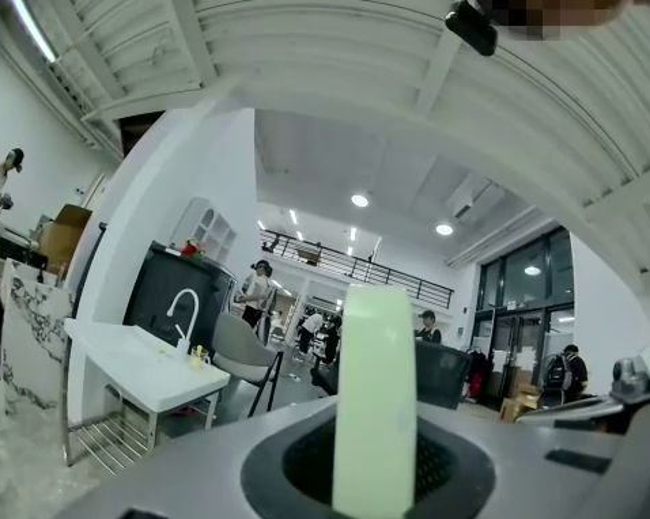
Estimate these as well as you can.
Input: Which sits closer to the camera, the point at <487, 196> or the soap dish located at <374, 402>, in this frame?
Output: The soap dish located at <374, 402>.
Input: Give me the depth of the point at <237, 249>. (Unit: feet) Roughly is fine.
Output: 12 feet.
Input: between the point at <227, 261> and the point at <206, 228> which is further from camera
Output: The point at <227, 261>.
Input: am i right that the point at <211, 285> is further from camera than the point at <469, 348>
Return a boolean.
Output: False
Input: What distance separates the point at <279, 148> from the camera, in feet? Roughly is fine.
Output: 20 feet.
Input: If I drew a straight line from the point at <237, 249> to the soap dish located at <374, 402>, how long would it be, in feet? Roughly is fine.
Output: 13 feet.
